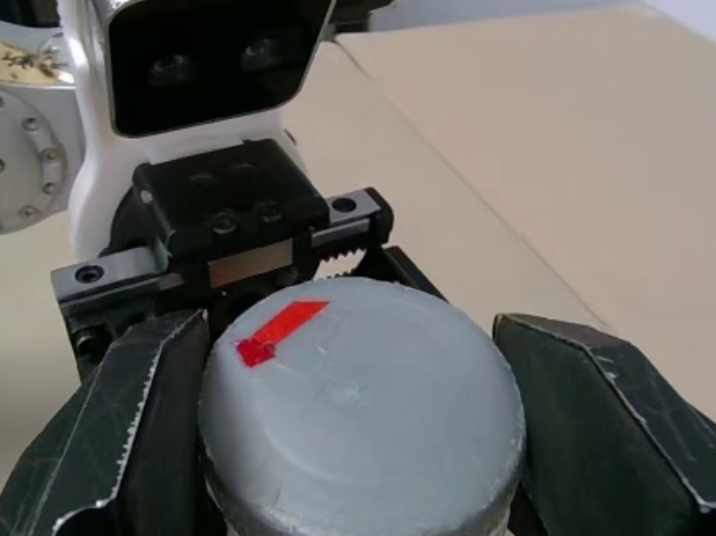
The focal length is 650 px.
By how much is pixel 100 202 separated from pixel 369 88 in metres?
0.436

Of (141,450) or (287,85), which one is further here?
(287,85)

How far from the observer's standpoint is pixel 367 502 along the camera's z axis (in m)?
0.078

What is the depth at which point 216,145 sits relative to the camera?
0.476 feet

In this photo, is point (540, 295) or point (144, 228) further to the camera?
point (540, 295)

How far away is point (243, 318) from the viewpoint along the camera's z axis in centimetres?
10.0

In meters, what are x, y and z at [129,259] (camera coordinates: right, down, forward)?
(-0.048, -0.002, 0.132)

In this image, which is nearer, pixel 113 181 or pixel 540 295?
pixel 113 181

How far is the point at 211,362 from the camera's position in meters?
0.093

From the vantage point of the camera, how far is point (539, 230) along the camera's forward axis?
43.2cm

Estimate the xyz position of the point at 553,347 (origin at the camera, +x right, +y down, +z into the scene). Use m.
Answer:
(0.025, 0.010, 0.085)

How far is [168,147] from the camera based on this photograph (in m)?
0.139

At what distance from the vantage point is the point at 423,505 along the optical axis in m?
0.079

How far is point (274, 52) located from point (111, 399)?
0.257 feet

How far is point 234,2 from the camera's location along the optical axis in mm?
103

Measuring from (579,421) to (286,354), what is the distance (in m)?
0.040

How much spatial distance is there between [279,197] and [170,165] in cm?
2.6

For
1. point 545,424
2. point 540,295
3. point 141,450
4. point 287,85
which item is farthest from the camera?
point 540,295

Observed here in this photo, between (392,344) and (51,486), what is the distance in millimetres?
51

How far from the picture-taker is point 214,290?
0.137 metres

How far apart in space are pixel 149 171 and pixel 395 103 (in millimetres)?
423

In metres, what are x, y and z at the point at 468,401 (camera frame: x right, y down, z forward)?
(0.015, 0.018, 0.089)

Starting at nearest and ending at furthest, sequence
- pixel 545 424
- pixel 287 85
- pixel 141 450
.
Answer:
1. pixel 141 450
2. pixel 545 424
3. pixel 287 85
